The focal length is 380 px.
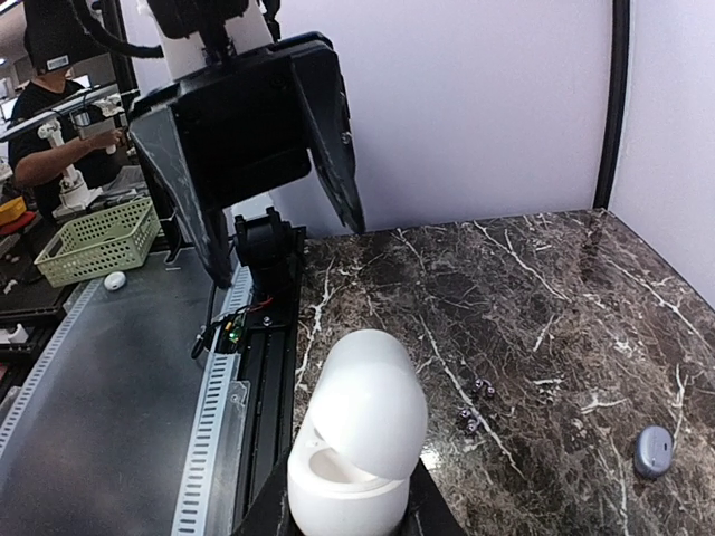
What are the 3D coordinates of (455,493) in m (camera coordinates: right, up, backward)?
(0.108, -0.224, -0.327)

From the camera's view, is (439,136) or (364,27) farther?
(439,136)

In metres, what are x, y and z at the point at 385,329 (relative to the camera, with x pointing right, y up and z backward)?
(0.055, -0.086, -0.535)

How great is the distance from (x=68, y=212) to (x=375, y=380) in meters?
1.375

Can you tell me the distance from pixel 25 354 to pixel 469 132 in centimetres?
95.9

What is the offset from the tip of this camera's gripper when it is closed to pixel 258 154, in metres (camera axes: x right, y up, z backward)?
(-0.044, 0.108, -0.085)

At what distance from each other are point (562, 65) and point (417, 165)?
39.1 cm

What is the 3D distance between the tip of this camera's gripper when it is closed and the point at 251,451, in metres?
0.355

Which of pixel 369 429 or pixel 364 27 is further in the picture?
pixel 364 27

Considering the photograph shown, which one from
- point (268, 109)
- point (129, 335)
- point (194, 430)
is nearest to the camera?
point (268, 109)

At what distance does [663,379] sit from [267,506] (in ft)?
1.791

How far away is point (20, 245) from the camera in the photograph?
2.728 meters

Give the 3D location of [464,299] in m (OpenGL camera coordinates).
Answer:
(0.180, -0.047, -0.568)

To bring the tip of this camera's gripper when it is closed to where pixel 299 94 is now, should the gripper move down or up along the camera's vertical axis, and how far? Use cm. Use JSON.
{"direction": "up", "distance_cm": 11.9}

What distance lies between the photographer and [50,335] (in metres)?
0.584

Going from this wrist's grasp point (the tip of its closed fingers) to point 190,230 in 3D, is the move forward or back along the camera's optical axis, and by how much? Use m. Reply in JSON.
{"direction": "forward", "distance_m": 0.027}

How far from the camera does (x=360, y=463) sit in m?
0.061

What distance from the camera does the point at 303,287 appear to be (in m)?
0.639

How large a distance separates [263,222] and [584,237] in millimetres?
616

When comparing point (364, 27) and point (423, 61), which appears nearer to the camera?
point (364, 27)

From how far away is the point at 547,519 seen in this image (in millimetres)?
282

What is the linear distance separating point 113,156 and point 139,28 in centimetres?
81.4

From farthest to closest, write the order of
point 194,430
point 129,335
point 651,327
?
point 129,335, point 651,327, point 194,430

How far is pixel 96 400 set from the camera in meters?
0.456

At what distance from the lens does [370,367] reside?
0.072m

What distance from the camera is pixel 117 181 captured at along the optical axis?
4.046 feet

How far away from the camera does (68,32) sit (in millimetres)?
558
